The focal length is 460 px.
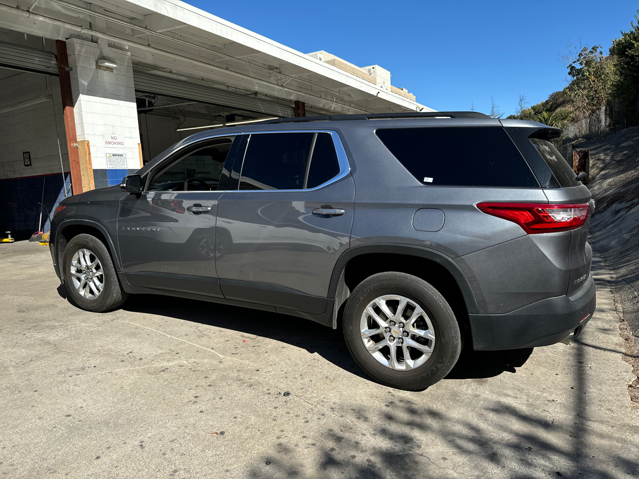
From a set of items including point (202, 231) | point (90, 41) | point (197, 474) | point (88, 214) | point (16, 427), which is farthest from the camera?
point (90, 41)

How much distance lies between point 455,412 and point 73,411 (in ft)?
8.04

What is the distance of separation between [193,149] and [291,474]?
3.11 meters

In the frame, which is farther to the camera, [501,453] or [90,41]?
[90,41]

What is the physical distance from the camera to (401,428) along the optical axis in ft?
9.11

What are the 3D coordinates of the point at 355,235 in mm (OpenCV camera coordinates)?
(255, -30, 3260)

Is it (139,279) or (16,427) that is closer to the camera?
(16,427)

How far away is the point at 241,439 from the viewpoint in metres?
2.65

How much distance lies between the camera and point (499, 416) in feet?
9.52

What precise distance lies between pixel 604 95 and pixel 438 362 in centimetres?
2465

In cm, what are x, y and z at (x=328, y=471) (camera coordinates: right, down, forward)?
(4, 119, 238)

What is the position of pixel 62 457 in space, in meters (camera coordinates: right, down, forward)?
(-1.39, 1.17, 2.49)

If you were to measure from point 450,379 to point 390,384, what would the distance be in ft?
1.66

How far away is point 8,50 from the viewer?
914 cm

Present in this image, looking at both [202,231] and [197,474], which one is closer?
[197,474]

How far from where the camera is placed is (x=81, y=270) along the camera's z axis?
503 cm

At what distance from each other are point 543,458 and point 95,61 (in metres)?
10.5

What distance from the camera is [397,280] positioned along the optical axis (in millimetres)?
3146

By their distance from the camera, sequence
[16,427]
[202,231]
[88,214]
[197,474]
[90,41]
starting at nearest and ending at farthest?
[197,474]
[16,427]
[202,231]
[88,214]
[90,41]

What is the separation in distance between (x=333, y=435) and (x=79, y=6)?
9.32 meters

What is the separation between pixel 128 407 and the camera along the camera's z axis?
3000 mm

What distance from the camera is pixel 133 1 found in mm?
8469

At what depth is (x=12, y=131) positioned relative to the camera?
13812 millimetres
